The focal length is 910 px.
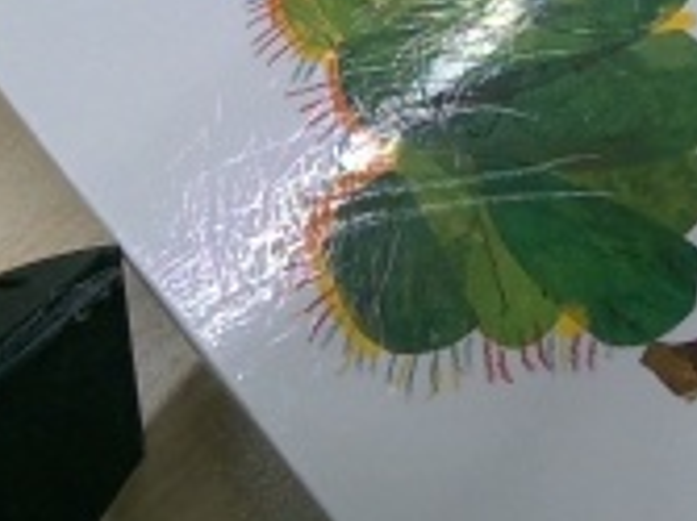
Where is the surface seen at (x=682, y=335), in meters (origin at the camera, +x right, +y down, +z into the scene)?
(0.030, 0.007, 0.077)

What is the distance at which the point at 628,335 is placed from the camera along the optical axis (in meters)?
0.078

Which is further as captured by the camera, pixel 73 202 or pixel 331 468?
pixel 73 202

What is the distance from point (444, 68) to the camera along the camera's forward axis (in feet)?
0.291

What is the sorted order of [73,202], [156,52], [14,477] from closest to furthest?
1. [14,477]
2. [156,52]
3. [73,202]

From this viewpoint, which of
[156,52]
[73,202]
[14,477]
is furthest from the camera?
[73,202]

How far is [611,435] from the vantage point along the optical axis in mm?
76

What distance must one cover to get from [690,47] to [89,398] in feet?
0.210

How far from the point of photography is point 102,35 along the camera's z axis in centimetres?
9.7

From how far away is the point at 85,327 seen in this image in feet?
0.263

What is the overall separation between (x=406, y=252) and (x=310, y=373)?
0.046ft

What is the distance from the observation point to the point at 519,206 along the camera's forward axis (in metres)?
0.083

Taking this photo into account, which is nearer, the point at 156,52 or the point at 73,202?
the point at 156,52

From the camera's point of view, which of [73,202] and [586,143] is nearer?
[586,143]

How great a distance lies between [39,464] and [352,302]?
0.093ft

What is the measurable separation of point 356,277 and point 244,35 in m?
0.029

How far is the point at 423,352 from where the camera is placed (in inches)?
3.21

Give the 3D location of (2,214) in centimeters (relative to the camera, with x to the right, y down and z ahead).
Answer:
(-4.1, -0.6, 11.8)

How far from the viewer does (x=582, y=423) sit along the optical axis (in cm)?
7.7

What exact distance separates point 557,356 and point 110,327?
0.128 feet

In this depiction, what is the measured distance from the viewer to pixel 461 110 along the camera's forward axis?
0.087 metres

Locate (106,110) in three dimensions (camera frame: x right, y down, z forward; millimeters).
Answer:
(-24, -15, 95)
